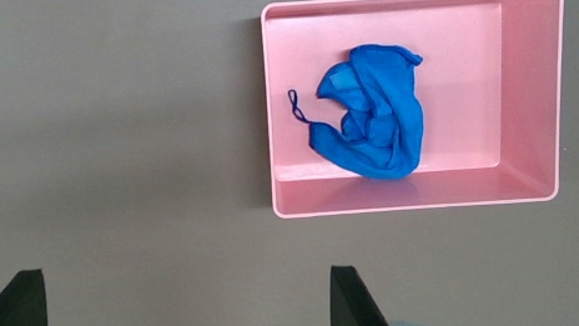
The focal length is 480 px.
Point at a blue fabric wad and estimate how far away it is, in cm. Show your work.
Location: (376, 143)
Opposite edges: (356, 46), (356, 172)
Size in the image = 172 - 46 = 126 px
Real size ~ 16.1 cm
Depth = focal length * real size / size in the image = 480 * 16.1 / 126 = 61.3 cm
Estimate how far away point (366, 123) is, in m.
0.618
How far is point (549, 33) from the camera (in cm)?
52.8
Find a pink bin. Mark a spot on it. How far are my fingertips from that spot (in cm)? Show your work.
Where the fingertips would meet: pixel (188, 276), depth ~ 16.4 cm
Pink bin: pixel (487, 43), depth ~ 61.5 cm
Forward = object depth - fingertip depth = 61.5 - 16.4 = 45.1 cm
Right of the fingertips ~ 35.3 cm
Down from the fingertips ~ -13.3 cm
Total distance = sqrt(forward**2 + right**2 + down**2) = sqrt(45.1**2 + 35.3**2 + (-13.3)**2) = 58.8 cm
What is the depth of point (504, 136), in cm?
62.6
